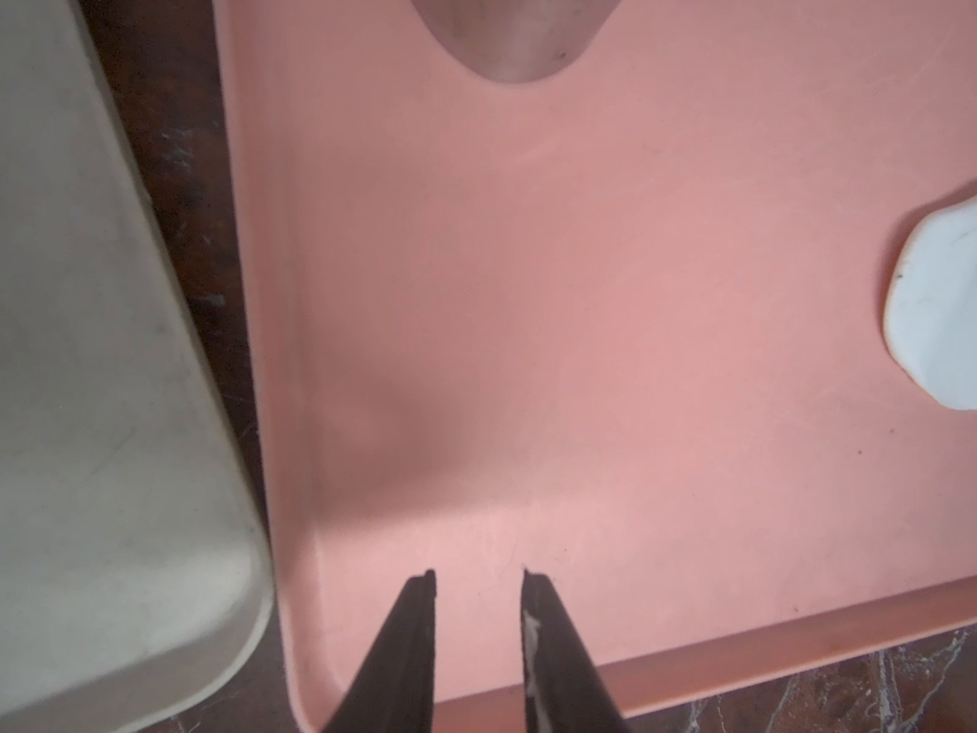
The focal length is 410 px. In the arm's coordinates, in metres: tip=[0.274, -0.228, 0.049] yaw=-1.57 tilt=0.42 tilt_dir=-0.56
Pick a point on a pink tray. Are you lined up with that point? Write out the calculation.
Pink tray: at (579, 377)
Where the gripper would land: (450, 522)
Gap right in the image ≈ 0.042 m
Gap up in the image ≈ 0.042 m
Image right, in the arm's axes = (cos(yaw), sin(yaw)) = (cos(-1.57), sin(-1.57)) = (0.001, -1.000)
Image up, in the arm's axes = (-sin(yaw), cos(yaw)) = (1.000, 0.001)
Move = gap right × image right + gap up × image up = 0.042 × (0.001, -1.000) + 0.042 × (1.000, 0.001) = (0.042, -0.042) m
Target = tip + move = (0.274, -0.228) + (0.042, -0.042) = (0.316, -0.270) m
Distance to move = √(0.042² + (-0.042)²) = 0.059 m
Lined up (within 0.02 m)? 0.059 ≥ 0.02, so no
